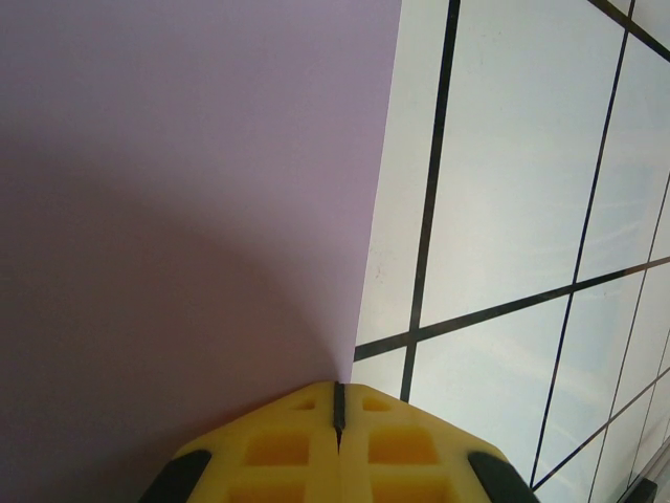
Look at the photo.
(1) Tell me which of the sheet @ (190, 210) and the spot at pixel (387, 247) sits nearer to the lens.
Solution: the sheet @ (190, 210)
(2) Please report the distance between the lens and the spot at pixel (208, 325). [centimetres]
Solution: Roughly 7.0 centimeters.
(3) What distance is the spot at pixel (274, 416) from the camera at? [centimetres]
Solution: 7.5 centimeters.
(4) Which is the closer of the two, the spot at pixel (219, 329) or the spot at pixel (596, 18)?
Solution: Closer: the spot at pixel (219, 329)
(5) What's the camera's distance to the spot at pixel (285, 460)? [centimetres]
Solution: The spot at pixel (285, 460) sits about 7.2 centimeters away.
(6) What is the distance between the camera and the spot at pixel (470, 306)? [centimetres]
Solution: Maybe 12.4 centimeters.
